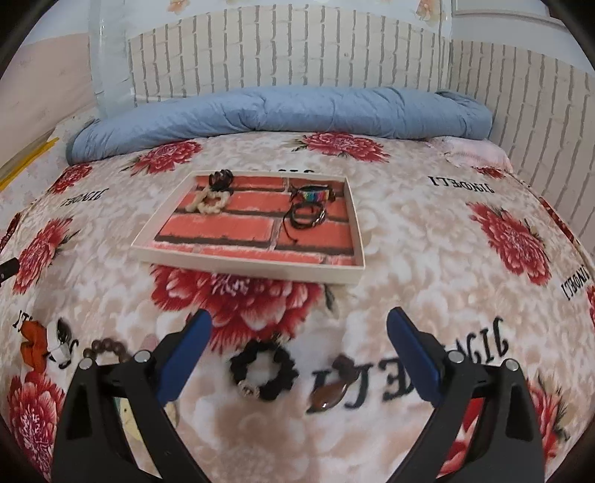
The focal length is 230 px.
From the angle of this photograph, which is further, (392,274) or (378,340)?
(392,274)

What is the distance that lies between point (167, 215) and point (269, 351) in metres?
0.306

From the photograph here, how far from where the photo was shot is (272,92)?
29.30 inches

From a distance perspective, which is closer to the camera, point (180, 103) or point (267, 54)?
point (180, 103)

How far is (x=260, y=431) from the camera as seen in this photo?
15.4cm

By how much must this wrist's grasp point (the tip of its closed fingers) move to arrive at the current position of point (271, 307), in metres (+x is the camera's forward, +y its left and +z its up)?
(0.134, 0.033, -0.039)

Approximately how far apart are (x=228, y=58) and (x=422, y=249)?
1203 millimetres

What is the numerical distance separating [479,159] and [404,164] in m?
0.433

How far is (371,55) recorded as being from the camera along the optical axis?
2.798 ft

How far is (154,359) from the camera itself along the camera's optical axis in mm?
64

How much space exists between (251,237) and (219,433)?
269 millimetres

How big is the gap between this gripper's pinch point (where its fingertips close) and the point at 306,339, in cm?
12.5

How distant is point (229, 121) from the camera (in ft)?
2.307

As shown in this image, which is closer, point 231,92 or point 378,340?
point 378,340

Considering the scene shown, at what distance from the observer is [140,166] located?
22.52 inches

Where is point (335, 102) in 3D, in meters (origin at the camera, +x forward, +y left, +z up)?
(0.716, -0.136, 0.516)

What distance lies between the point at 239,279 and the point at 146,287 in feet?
0.456

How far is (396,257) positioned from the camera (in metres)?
0.319

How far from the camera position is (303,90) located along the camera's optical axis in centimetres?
77.0

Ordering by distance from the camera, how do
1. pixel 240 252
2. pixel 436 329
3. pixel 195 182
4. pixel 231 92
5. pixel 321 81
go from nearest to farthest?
pixel 436 329 → pixel 240 252 → pixel 195 182 → pixel 231 92 → pixel 321 81

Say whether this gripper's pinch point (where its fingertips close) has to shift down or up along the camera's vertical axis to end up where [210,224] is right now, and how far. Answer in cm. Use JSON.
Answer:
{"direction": "up", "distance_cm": 6.8}

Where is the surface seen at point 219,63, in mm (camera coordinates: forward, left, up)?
(844, 402, 916)

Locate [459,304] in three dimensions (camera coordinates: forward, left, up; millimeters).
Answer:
(251, -224, -84)

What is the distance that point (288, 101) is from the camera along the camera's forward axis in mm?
713

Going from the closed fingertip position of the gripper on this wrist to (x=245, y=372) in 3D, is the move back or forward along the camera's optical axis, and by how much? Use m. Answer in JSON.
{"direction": "forward", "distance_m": 0.067}

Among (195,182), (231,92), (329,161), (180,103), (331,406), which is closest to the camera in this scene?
(331,406)

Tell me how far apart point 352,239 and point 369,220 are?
0.063 meters
